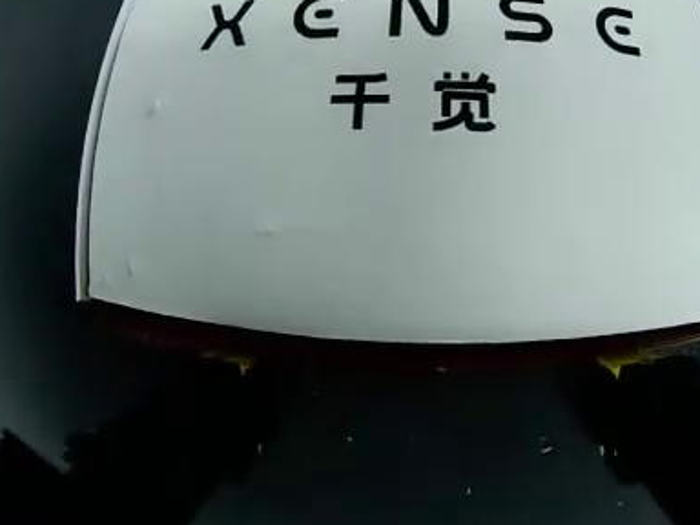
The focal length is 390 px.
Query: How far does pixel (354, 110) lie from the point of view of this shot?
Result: approx. 7 cm
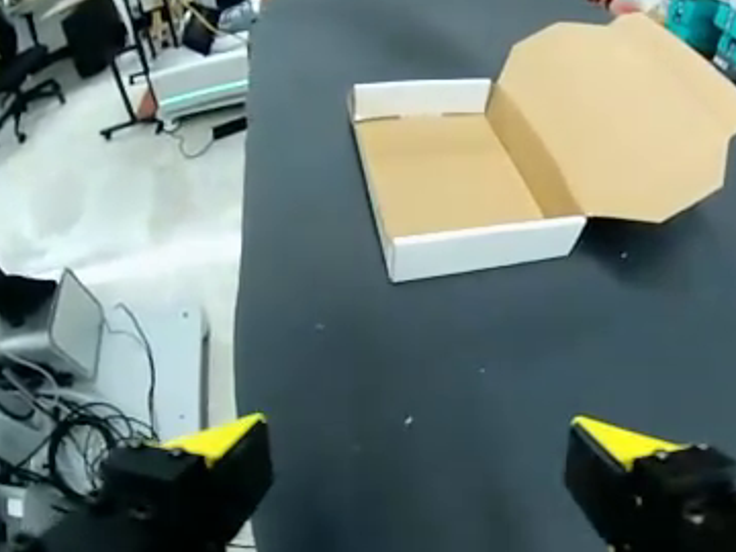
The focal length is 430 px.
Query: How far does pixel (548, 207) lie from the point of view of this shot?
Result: approx. 32 cm
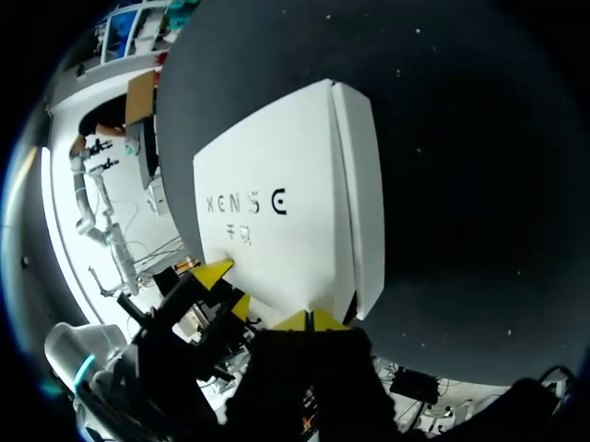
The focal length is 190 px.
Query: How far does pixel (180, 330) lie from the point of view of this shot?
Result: approx. 254 cm
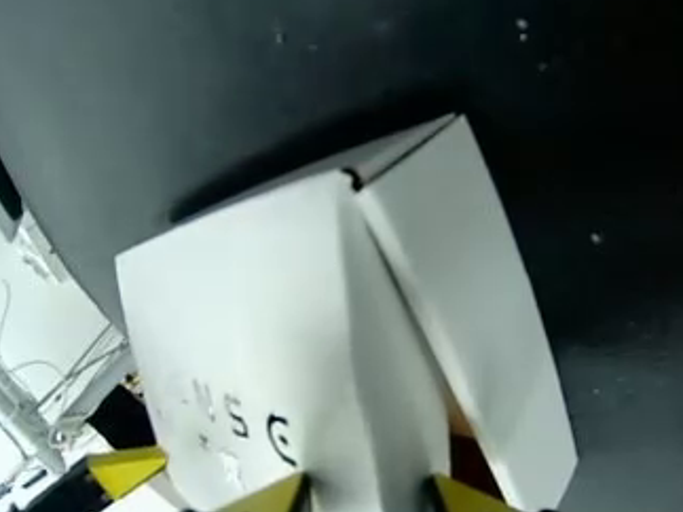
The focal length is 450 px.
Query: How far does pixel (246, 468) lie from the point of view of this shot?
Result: approx. 13 cm
